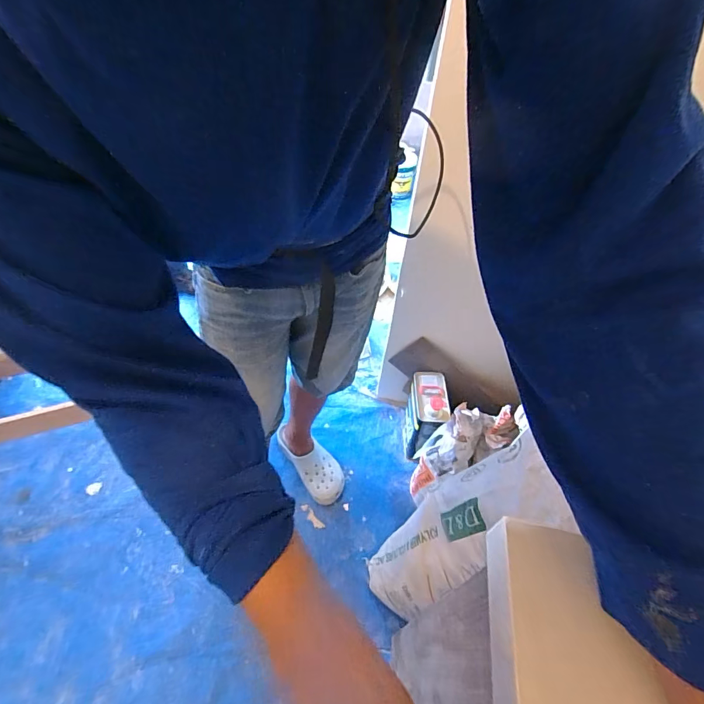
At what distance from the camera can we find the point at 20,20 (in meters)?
0.155

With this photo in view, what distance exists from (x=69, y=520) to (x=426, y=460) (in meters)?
0.993

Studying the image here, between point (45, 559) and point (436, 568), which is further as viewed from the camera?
point (45, 559)

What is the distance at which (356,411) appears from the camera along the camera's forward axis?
1.327m

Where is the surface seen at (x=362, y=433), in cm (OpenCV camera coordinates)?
(3.5, 26.7, 127.9)

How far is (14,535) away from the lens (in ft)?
3.448

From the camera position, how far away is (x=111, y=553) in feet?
3.380

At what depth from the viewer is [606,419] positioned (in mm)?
197

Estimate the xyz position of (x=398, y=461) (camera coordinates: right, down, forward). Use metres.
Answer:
(0.147, 0.343, 1.223)

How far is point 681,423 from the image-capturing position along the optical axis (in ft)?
0.578

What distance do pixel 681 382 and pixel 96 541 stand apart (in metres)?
1.300

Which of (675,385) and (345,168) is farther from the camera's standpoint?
(345,168)

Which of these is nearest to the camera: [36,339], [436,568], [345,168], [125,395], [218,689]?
[36,339]

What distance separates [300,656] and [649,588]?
0.181 metres

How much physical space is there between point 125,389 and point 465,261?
0.770m

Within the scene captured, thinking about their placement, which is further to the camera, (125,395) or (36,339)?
(125,395)

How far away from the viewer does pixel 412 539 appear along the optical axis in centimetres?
86.9

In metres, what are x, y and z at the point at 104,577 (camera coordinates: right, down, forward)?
(-0.627, 0.573, 0.995)

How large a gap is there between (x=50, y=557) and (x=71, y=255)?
1163mm

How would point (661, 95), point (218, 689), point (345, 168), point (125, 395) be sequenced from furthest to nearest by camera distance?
point (218, 689)
point (345, 168)
point (125, 395)
point (661, 95)

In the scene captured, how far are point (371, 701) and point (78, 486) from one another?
1.252m

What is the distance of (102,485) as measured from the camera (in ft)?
3.752

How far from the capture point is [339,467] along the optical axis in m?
1.183
